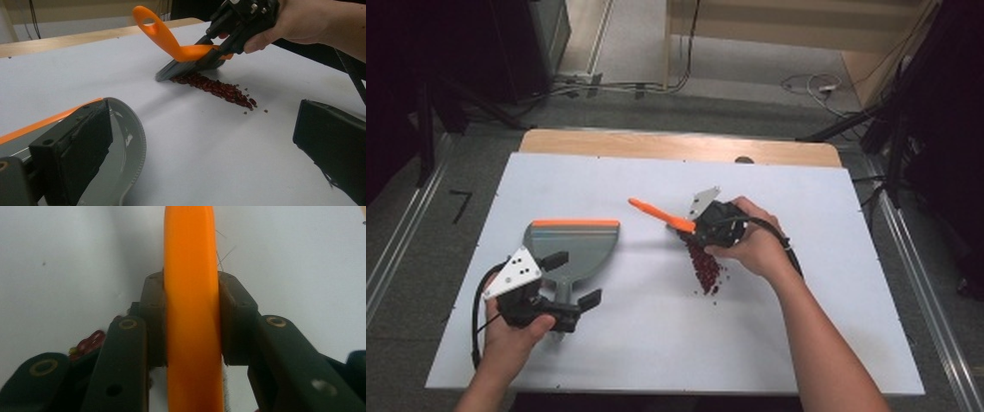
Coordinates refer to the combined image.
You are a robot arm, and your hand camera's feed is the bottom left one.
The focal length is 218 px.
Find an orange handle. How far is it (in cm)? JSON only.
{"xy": [188, 273], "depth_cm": 8.1}
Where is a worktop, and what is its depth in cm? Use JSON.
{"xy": [37, 248], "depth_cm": 12.8}
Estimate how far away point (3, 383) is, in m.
0.112
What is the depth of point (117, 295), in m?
0.136
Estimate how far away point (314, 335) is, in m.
0.177
